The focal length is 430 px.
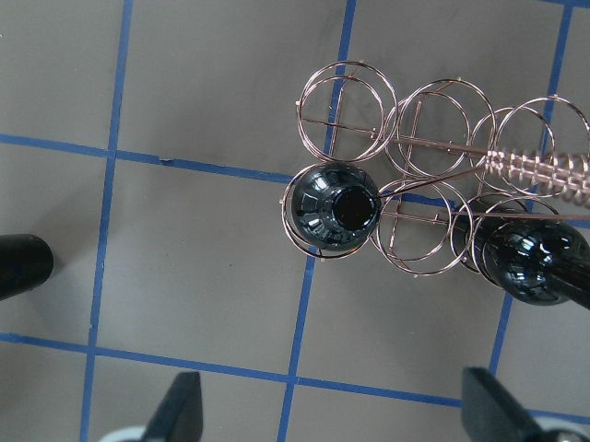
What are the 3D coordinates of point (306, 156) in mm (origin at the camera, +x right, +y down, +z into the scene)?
(7, -71, 487)

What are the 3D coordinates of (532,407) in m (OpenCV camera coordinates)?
(0.285, 0.233, 0.521)

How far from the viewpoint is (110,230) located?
19.65 inches

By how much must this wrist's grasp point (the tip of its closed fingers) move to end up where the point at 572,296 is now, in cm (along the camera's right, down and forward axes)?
(17.1, -0.8, 12.3)

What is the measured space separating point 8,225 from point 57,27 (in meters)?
0.235

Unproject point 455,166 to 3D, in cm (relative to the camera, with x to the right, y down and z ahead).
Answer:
(17.6, -5.9, 48.3)

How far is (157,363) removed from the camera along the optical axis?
51.8 cm

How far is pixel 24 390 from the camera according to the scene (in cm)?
52.4

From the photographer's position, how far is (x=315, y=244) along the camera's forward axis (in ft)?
1.122

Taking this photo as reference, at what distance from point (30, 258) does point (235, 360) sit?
0.254 metres

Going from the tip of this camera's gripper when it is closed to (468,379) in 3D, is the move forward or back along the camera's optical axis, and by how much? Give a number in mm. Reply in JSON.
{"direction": "back", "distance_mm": 20}

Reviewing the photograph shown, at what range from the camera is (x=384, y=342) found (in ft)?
1.684

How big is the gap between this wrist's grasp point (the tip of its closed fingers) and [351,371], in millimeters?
384

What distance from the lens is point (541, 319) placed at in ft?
1.667

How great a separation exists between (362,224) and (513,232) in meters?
0.175

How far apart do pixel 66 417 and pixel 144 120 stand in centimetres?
38.0

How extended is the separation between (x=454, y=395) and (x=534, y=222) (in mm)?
277

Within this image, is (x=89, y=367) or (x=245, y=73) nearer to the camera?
(x=245, y=73)

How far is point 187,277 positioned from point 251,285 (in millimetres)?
76

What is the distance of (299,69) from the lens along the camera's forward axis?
0.476 meters

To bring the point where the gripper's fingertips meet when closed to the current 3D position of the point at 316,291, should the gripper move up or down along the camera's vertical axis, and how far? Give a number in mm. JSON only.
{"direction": "down", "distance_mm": 27}

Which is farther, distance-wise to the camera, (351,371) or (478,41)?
(351,371)

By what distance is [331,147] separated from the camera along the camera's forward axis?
0.484m

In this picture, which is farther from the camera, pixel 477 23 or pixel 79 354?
pixel 79 354

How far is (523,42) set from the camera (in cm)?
47.0
